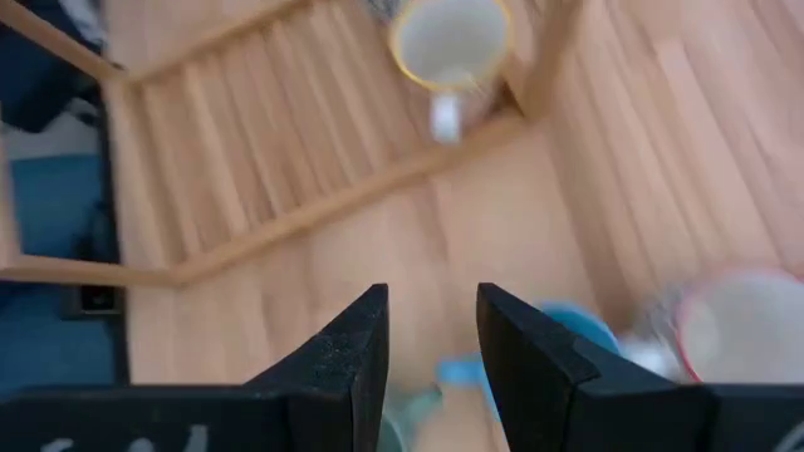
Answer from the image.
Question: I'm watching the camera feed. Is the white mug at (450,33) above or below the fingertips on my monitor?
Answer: above

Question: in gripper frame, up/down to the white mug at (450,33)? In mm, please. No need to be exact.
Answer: up 85

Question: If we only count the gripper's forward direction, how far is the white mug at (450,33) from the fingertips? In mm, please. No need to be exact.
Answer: 231

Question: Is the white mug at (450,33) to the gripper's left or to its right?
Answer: right

